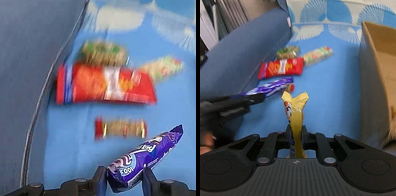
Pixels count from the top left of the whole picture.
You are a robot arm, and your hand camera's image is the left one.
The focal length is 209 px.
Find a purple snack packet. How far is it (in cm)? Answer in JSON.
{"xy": [145, 158], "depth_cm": 15.3}
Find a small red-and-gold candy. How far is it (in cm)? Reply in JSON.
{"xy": [121, 128], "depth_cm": 26.1}
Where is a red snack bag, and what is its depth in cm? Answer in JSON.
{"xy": [103, 86], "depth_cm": 27.5}
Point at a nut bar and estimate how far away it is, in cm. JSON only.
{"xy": [103, 52], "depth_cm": 33.3}
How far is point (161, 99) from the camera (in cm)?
33.6
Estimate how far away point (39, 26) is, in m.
0.188
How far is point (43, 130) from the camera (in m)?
0.235
